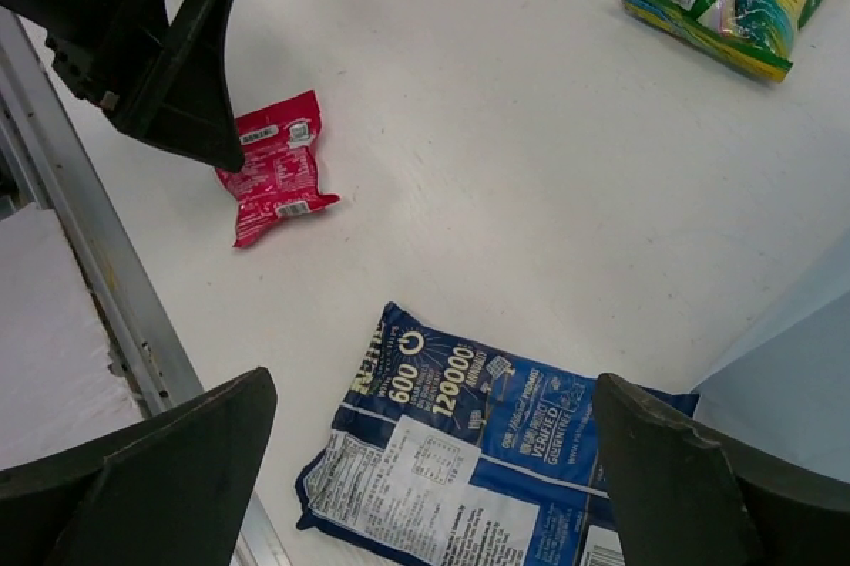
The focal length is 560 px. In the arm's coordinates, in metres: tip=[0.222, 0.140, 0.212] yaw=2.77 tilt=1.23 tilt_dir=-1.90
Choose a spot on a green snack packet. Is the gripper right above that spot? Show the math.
Green snack packet: at (745, 17)
Going straight down, the gripper lands at: (475, 455)
Offset right in the picture ≈ 0.180 m
Offset up in the picture ≈ 0.281 m
Picture right, in the arm's axes = (cos(yaw), sin(yaw)) = (cos(2.77), sin(2.77)) = (-0.932, 0.363)
Picture up, in the arm's axes = (-sin(yaw), cos(yaw)) = (-0.363, -0.932)
Move = offset right * picture right + offset up * picture up = 0.180 * (-0.932, 0.363) + 0.281 * (-0.363, -0.932) = (-0.270, -0.197) m
Goal = tip + move = (0.222, 0.140) + (-0.270, -0.197) = (-0.048, -0.057) m
Length of the move = sqrt((-0.270)^2 + (-0.197)^2) = 0.334 m
Lined up (within 0.02 m)? 0.334 >= 0.02, so no
